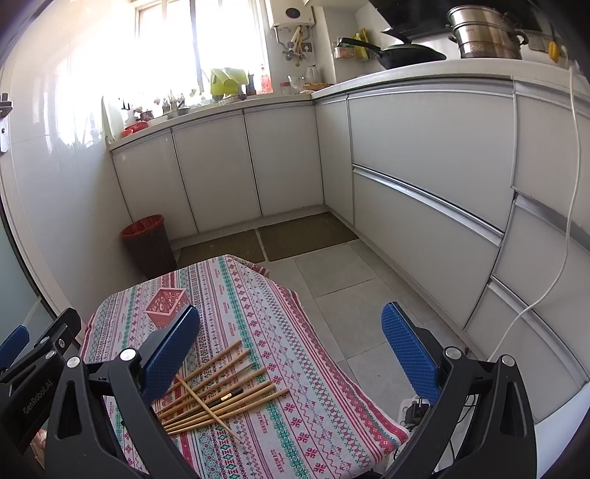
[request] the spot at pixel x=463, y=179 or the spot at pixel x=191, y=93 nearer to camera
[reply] The spot at pixel x=463, y=179.
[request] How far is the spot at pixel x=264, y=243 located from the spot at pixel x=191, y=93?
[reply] 1.36 meters.
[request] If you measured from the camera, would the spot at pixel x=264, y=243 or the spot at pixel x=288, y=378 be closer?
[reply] The spot at pixel x=288, y=378.
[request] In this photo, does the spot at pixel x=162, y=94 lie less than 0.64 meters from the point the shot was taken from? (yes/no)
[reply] No.
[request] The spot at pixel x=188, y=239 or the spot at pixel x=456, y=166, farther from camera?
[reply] The spot at pixel x=188, y=239.
